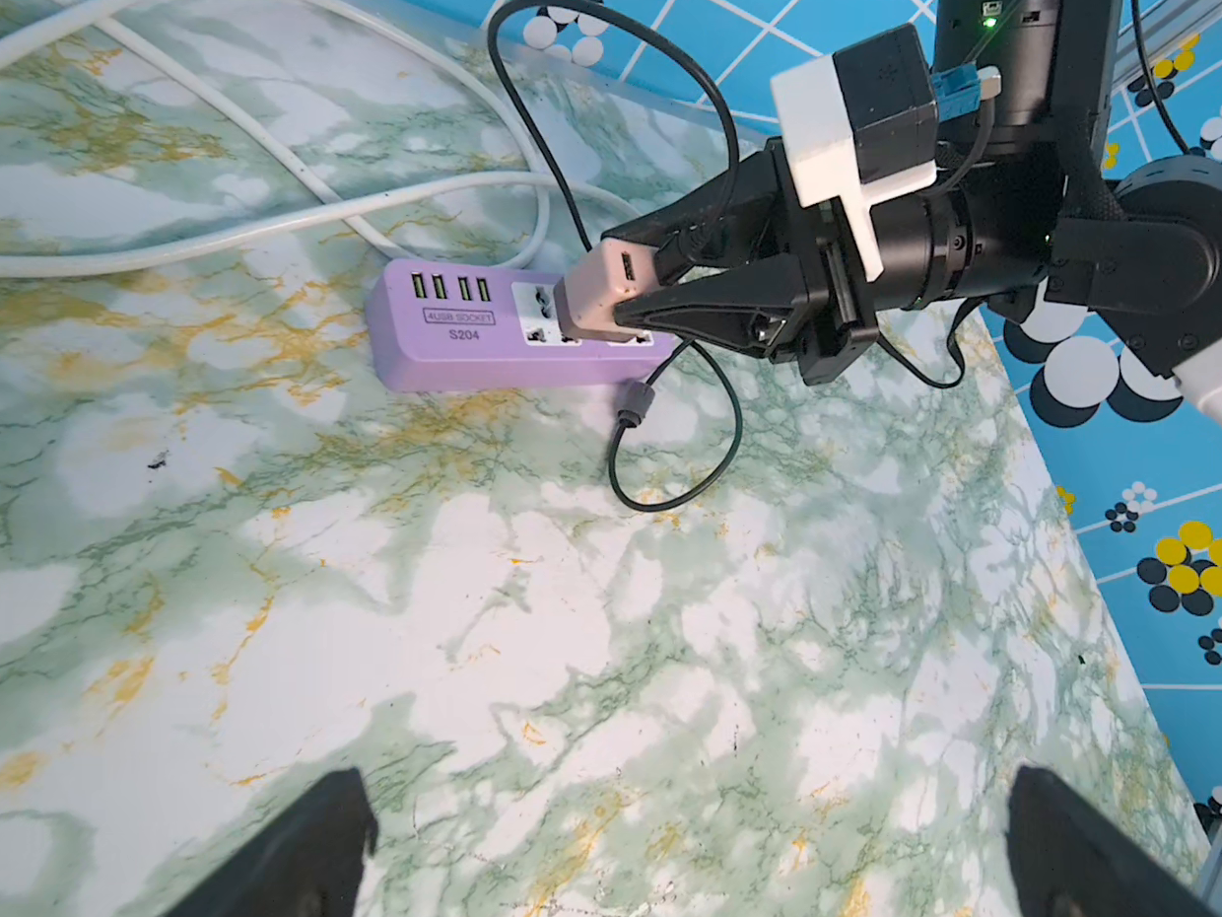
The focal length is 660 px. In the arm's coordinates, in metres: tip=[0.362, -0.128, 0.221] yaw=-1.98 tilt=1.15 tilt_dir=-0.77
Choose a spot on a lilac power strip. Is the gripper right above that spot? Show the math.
Lilac power strip: at (462, 324)
Going straight down, the gripper lands at: (321, 846)
Gap right in the image ≈ 0.003 m
Gap up in the image ≈ 0.200 m
Image right, in the arm's axes = (cos(yaw), sin(yaw)) = (cos(-1.98), sin(-1.98)) = (-0.398, -0.917)
Image up, in the arm's axes = (-sin(yaw), cos(yaw)) = (0.917, -0.398)
Move = gap right × image right + gap up × image up = 0.003 × (-0.398, -0.917) + 0.200 × (0.917, -0.398) = (0.182, -0.082) m
New position = tip + move = (0.362, -0.128) + (0.182, -0.082) = (0.544, -0.210) m
Distance to move = √(0.182² + (-0.082)²) = 0.200 m
Lined up (within 0.02 m)? 0.200 ≥ 0.02, so no
